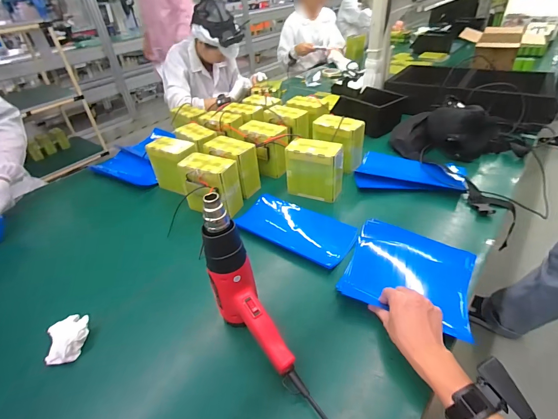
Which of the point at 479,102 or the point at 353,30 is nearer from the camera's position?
the point at 479,102

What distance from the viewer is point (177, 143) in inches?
35.98

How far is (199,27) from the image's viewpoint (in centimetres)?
132.2

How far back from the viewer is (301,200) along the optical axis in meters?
0.878

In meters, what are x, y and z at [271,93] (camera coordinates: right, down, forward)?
(-0.032, -0.529, 1.403)

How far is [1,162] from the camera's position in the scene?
883 mm

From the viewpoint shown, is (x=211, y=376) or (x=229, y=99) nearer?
(x=211, y=376)

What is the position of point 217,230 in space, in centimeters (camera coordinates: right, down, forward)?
(-9.0, 3.1, 45.1)

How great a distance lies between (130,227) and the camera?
3.273ft

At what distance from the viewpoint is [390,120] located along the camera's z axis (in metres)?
1.114

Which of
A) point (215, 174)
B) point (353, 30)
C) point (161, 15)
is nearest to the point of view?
point (215, 174)

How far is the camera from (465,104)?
3.480 feet

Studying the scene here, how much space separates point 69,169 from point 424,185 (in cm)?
231.6

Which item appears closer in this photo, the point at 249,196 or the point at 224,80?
the point at 249,196

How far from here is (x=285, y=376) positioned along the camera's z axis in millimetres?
467

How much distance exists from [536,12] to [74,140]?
10.767 feet

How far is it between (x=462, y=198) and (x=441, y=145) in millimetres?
251

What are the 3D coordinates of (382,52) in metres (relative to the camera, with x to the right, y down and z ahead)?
(0.413, -0.627, 1.229)

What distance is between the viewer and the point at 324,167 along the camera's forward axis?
77.7 centimetres

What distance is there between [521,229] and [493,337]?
537 mm

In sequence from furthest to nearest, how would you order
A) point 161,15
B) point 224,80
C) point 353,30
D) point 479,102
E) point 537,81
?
point 353,30
point 161,15
point 224,80
point 537,81
point 479,102

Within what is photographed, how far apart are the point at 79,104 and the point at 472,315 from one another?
9.225 feet

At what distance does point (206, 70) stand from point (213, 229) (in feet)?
4.347
